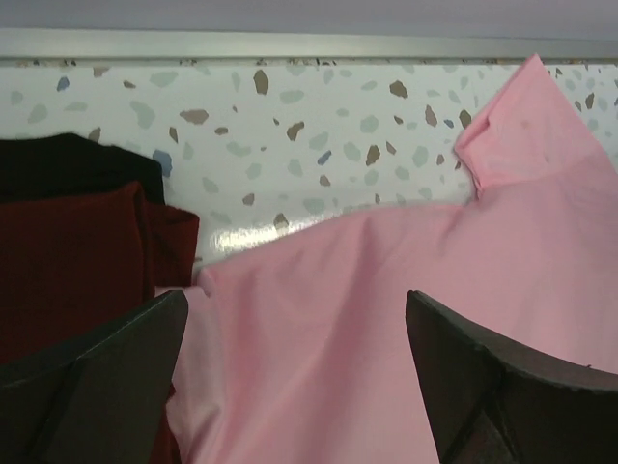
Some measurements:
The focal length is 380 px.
the spot at pixel (381,218) camera depth (centimeters) ... 34.0
nearer to lens (the spot at pixel (67,261) / the spot at pixel (70,385)) ... spot at pixel (70,385)
nearer of the spot at pixel (114,283) and the spot at pixel (571,226) ... spot at pixel (114,283)
the spot at pixel (301,417) depth value (centimeters) ... 31.3
viewer distance to the spot at pixel (236,198) (centimeters) ... 30.0
